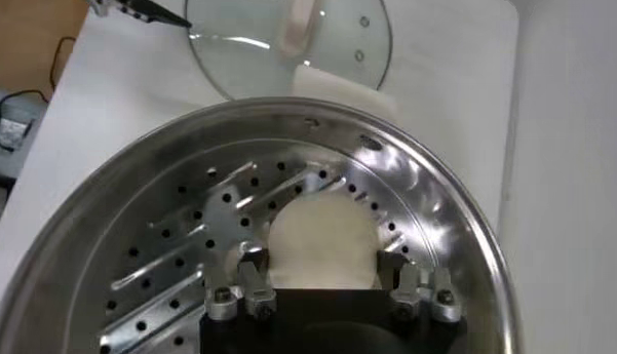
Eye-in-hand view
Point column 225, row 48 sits 17 inches from the camera.
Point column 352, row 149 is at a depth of 10 inches.
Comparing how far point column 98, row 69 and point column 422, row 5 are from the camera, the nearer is point column 98, row 69.
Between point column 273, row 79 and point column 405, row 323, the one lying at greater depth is point column 273, row 79.
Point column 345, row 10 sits 19 inches from the camera.
